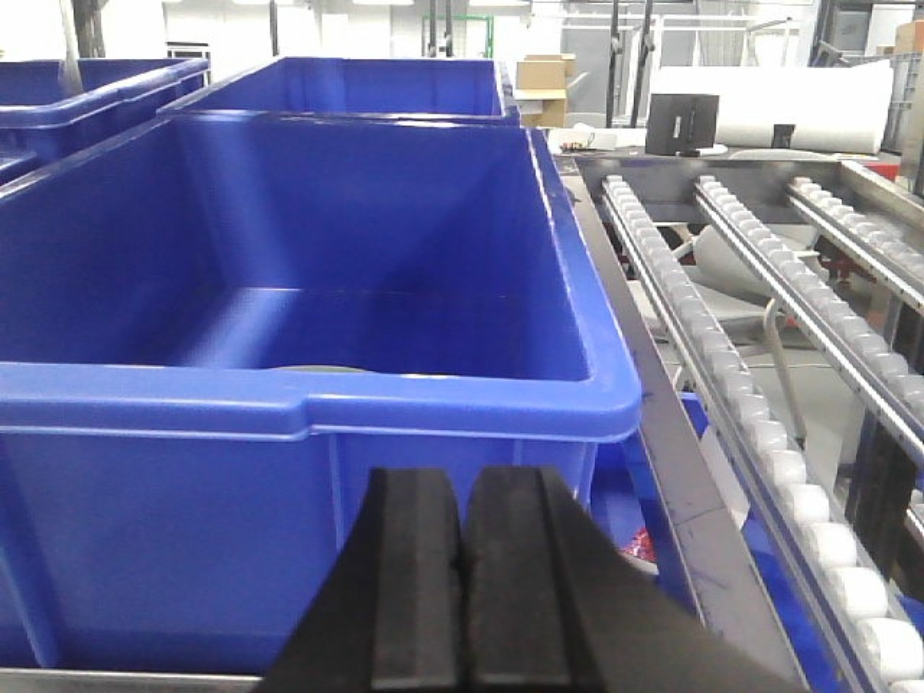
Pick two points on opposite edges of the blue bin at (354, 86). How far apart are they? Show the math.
Physical size ≈ 34.0 cm
Edge pixels: (218, 82), (511, 92)
Size in pixels = √((511 − 218)² + (92 − 82)²) = 293 px
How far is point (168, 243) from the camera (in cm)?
65.1
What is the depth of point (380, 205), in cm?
69.2
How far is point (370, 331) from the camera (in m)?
0.653
